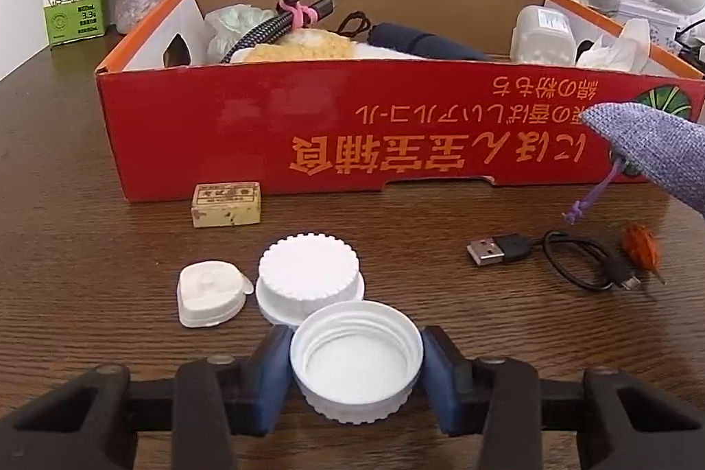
Would pulling the red cardboard box near 240,123 to the left bring it closer to the centre of the photo?
Answer:
no
Imagine showing someone this image flipped left-to-right; which object would they see farther left, the upturned white cap near 356,363 or the tan block near 226,204?
Answer:
the upturned white cap
A list sorted from nearest to farthest from the camera puts the tan block near 226,204 before the upturned white cap near 356,363. Is that order correct or wrong?
Answer:
wrong
To push the tan block near 226,204 toward the upturned white cap near 356,363, should I put my hand on the right or left side of the tan block near 226,204, as seen from the camera?
Answer:
left
